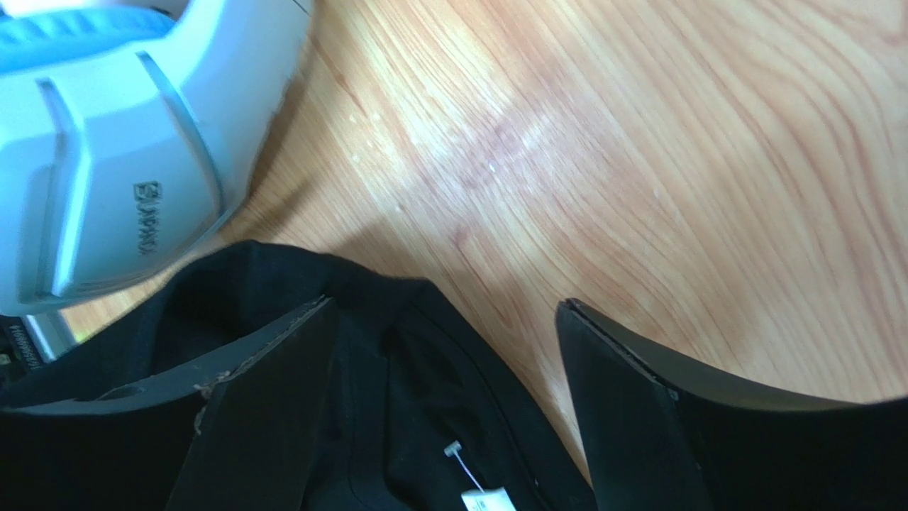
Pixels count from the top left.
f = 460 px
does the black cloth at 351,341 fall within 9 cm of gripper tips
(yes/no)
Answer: Yes.
